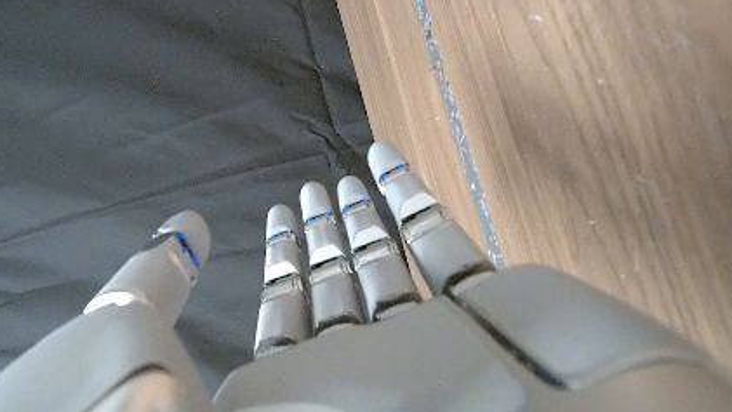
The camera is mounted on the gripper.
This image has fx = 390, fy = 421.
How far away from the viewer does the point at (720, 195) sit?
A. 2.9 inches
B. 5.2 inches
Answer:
B.
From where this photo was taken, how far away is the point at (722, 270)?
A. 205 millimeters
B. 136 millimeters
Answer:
B.
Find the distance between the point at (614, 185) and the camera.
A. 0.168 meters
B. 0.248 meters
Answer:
A.
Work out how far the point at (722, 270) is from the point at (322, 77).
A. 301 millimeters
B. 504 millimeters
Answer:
B.
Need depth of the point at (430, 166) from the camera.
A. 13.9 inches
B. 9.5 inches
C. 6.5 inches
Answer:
A.
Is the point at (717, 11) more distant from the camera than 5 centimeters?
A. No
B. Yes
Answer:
B.
